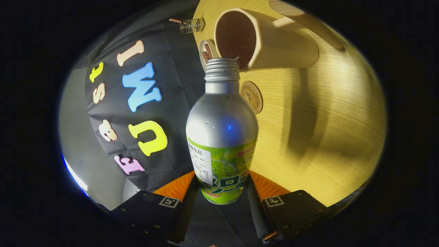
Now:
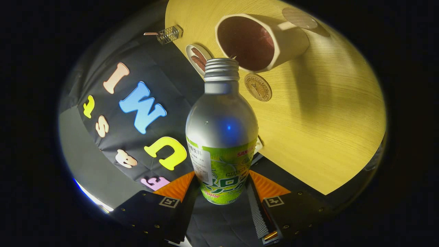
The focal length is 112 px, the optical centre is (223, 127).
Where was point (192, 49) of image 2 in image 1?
[205, 45]
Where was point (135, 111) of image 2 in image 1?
[134, 88]
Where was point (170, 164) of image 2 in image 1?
[148, 149]
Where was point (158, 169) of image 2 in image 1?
[135, 150]
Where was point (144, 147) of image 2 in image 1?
[129, 125]
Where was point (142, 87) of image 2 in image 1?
[148, 68]
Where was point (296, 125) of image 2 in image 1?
[277, 146]
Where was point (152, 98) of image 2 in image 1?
[153, 81]
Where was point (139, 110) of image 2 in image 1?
[137, 89]
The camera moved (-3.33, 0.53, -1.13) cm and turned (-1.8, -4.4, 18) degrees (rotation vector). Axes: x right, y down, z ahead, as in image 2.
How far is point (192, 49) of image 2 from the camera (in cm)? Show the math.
Match in image 1: (205, 45)
Lens distortion: too large to triangulate
Depth ≈ 30.6 cm
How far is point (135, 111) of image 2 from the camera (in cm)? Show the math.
Match in image 1: (134, 88)
Lens distortion: too large to triangulate
Depth ≈ 61.2 cm
